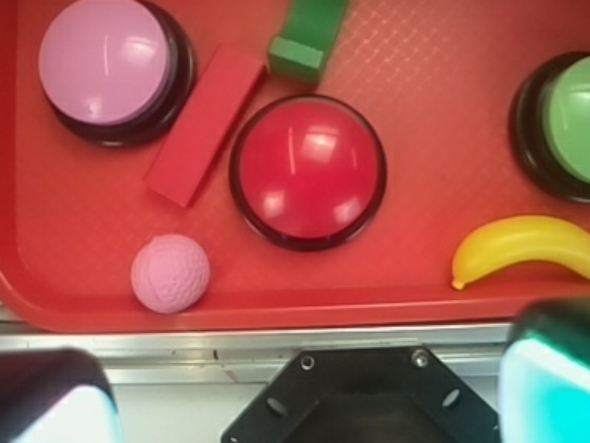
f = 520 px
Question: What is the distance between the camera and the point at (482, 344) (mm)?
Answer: 289 mm

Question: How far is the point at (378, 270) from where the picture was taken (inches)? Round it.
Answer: 12 in

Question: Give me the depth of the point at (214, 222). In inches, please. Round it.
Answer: 12 in

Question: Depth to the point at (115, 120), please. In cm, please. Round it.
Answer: 27 cm

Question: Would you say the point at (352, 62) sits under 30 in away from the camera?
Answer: Yes

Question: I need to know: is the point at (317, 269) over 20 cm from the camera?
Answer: Yes

